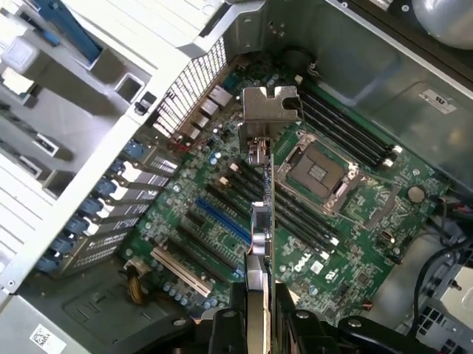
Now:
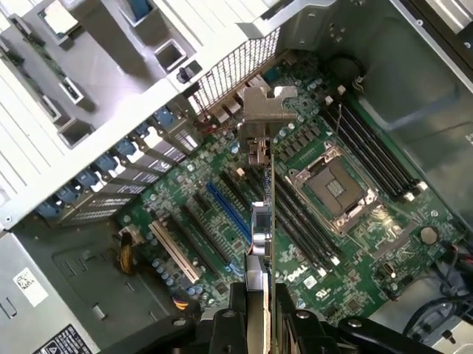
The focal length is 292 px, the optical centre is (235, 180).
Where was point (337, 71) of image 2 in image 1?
[289, 63]
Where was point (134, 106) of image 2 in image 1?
[102, 148]
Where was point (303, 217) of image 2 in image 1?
[294, 207]
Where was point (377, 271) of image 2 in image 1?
[376, 240]
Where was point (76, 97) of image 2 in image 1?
[52, 150]
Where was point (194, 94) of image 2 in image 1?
[157, 121]
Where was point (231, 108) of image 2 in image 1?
[200, 123]
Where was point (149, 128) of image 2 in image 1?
[124, 163]
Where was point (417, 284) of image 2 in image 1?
[417, 242]
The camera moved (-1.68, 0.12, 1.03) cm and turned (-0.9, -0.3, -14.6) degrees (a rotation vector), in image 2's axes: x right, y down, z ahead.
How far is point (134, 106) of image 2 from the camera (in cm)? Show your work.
Same point in image 1: (102, 148)
Lens distortion: small
With the camera's turn undone = (102, 148) rotated by (0.9, 0.3, 14.6) degrees = (116, 111)
Disparity in x = 116 − 134 = -18 px
Pixels from centre = 116 − 235 = -119 px
Depth = (focal length × move right − pixels from centre × move ahead) ÷ disparity = (292 × (-1.68) − (-119) × 1.03) ÷ (-18) = (-490.56 − (-122.57)) ÷ (-18) = -367.99 ÷ (-18) = 20.4 cm
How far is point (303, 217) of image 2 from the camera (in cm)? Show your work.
Same point in image 1: (294, 207)
Lens distortion: small
With the camera's turn undone = (294, 207) rotated by (0.9, 0.3, 14.6) degrees = (287, 217)
Disparity in x = 287 − 303 = -16 px
Pixels from centre = 287 − 235 = 52 px
Depth = (focal length × move right − pixels from centre × move ahead) ÷ disparity = (292 × (-1.68) − 52 × 1.03) ÷ (-16) = (-490.56 − 53.56) ÷ (-16) = -544.12 ÷ (-16) = 34.0 cm
